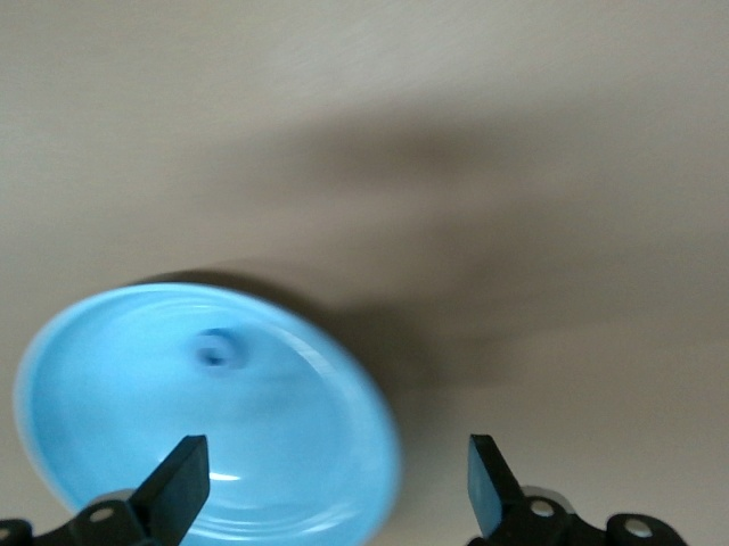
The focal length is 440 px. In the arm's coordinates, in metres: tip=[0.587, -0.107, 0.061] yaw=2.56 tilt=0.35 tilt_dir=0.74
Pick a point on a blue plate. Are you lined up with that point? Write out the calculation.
Blue plate: at (142, 366)
Spot straight below the gripper: (353, 373)
Offset right in the picture ~ -0.115 m
Offset up in the picture ~ -0.013 m
Picture right, in the arm's axes = (cos(yaw), sin(yaw)) = (cos(2.56), sin(2.56)) = (-0.836, 0.549)
Picture up, in the arm's axes = (-sin(yaw), cos(yaw)) = (-0.549, -0.836)
Move = offset right * picture right + offset up * picture up = -0.115 * (-0.836, 0.549) + (-0.013) * (-0.549, -0.836) = (0.103, -0.052) m
Target = tip + move = (0.587, -0.107) + (0.103, -0.052) = (0.690, -0.159) m
Distance to move = sqrt(0.103**2 + (-0.052)**2) = 0.115 m
Lined up (within 0.02 m)? 0.115 >= 0.02, so no
